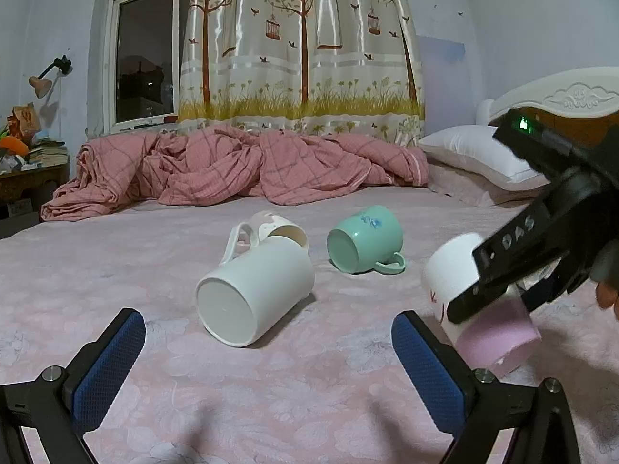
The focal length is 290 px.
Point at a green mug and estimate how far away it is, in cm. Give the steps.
Location: (366, 240)
Edge pixels: (362, 211), (368, 270)
Size in pixels = √((368 - 362)² + (270 - 211)²) = 59 px
Real size ≈ 8.7 cm
Depth = focal length · real size / size in pixels = 290 · 8.7 / 59 = 42.8 cm
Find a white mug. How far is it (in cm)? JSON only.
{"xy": [253, 290], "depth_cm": 24.5}
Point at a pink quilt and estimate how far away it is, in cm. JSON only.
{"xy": [213, 165], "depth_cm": 100.8}
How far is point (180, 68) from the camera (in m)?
1.39
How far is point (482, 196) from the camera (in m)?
0.80
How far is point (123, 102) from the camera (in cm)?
151.6
